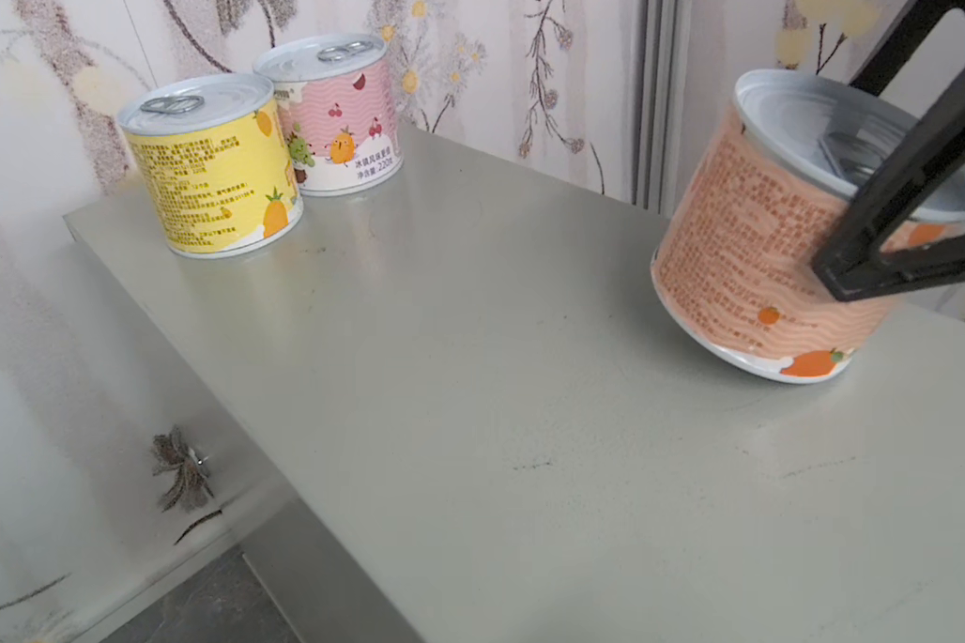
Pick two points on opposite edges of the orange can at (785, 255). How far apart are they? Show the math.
True size ≈ 9.0 cm
Opposite edges: (734, 364), (863, 93)
Size in pixels = sqrt((863 - 734)^2 + (364 - 93)^2) = 300 px
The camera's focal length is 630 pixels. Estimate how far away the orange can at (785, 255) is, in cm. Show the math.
Depth = focal length * true size / size in pixels = 630 * 9.0 / 300 = 18.9 cm
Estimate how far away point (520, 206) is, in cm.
32.5
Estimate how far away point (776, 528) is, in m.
0.172
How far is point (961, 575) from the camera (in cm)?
15.6
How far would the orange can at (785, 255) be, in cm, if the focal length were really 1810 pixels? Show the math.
Depth = focal length * true size / size in pixels = 1810 * 9.0 / 300 = 54.3 cm
